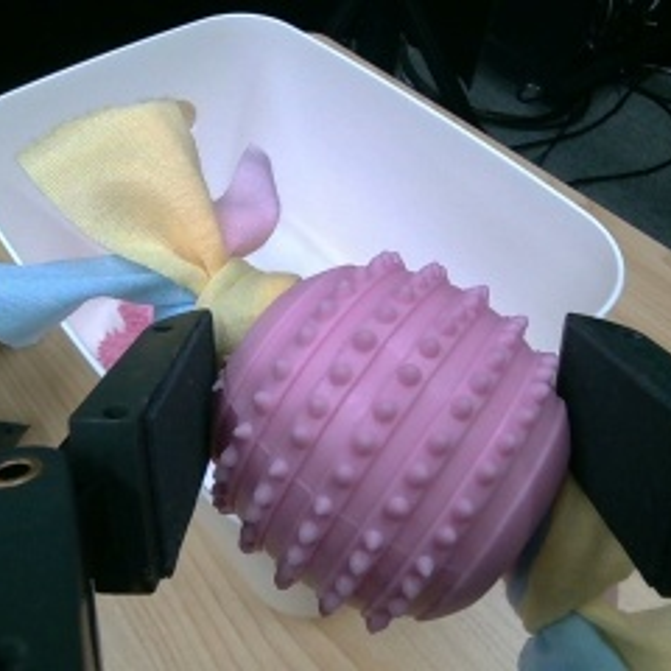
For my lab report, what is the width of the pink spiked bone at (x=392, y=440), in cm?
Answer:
4.9 centimeters
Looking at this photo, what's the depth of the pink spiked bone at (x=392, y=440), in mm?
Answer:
82 millimeters
